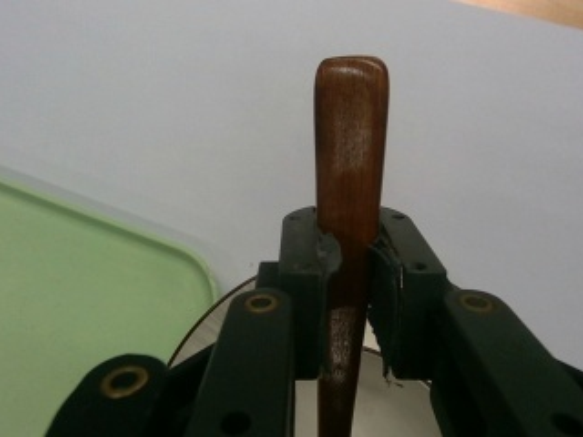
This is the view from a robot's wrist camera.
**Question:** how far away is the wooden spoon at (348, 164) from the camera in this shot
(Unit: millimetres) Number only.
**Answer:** 86

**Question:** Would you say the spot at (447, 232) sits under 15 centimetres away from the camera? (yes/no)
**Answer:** no

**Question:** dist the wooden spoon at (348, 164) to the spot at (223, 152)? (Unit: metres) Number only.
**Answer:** 0.179

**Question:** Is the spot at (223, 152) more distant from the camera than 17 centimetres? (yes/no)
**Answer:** yes

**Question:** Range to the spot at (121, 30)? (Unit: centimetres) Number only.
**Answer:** 29.4

